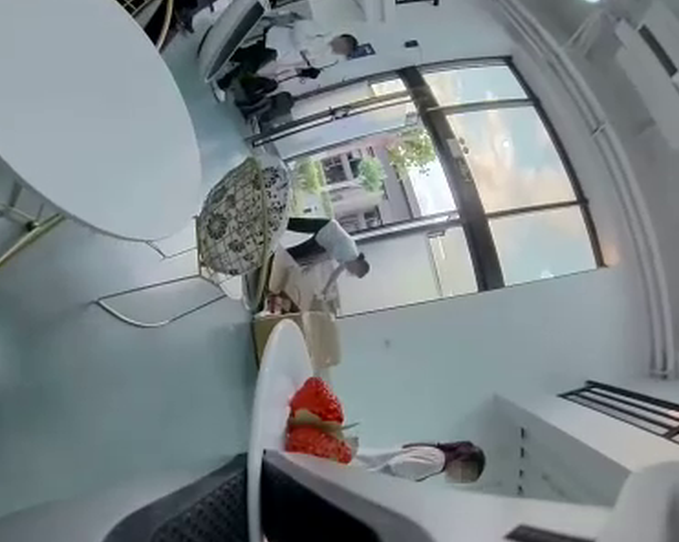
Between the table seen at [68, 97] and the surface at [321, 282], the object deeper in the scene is the surface at [321, 282].
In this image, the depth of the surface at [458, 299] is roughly 3.12 m.
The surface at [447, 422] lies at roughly 2.78 m from the camera.
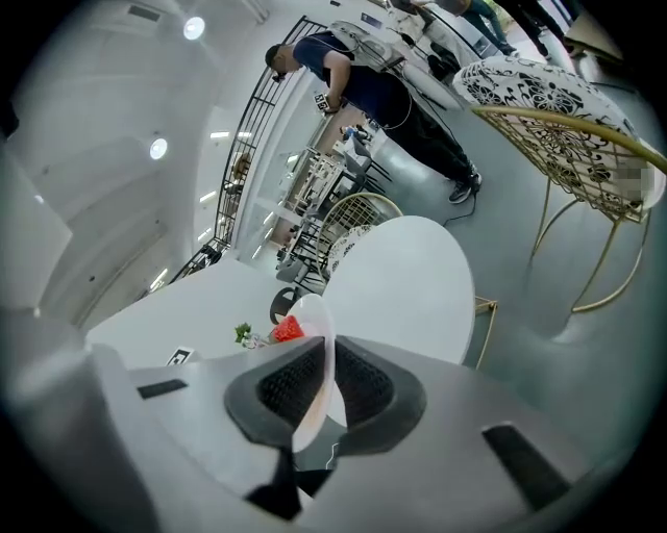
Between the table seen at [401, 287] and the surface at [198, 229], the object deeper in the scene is the surface at [198, 229].
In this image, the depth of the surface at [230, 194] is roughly 4.42 m.
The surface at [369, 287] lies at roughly 0.37 m from the camera.
